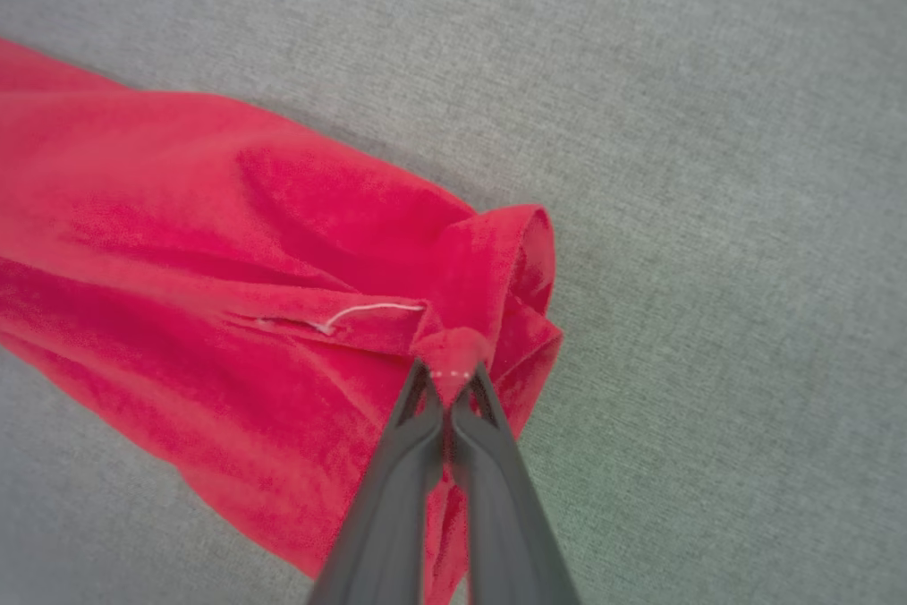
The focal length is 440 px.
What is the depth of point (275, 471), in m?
0.151
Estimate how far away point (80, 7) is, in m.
0.191
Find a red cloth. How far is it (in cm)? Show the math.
Position in the image: (146, 230)
Endpoints: (121, 432), (237, 102)
Apparent span = √((237 − 121)² + (432 − 102)²) = 350 px
True span ≈ 12.6 cm
Distance = focal length × true span ÷ apparent span = 440 × 12.6 ÷ 350 = 15.8 cm
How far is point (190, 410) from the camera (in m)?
0.153
